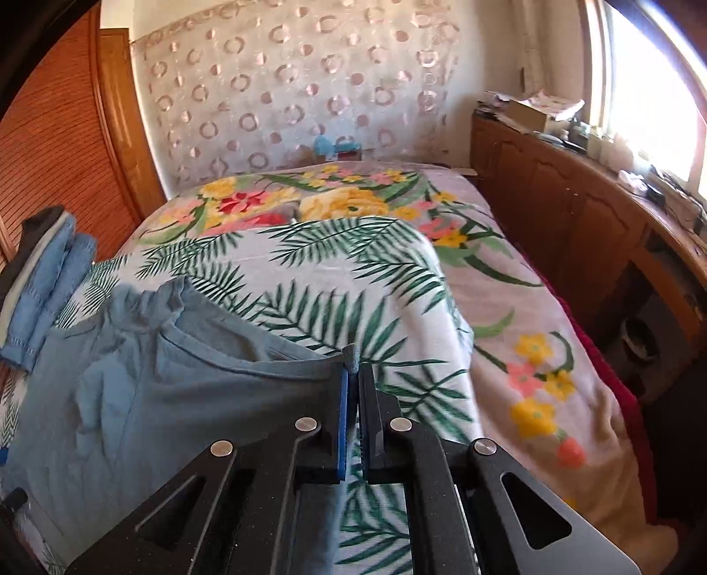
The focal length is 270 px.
1. i need the depth for the point at (407, 272)
~220 mm
2. In this image, is the point at (285, 119) over 600 mm away from the camera? Return a boolean.
true
3. What's the distance from my viewpoint to the point at (282, 69)?
~1262 mm
4. If I'm looking through this camera, how far away is the point at (519, 182)?
~1150 mm
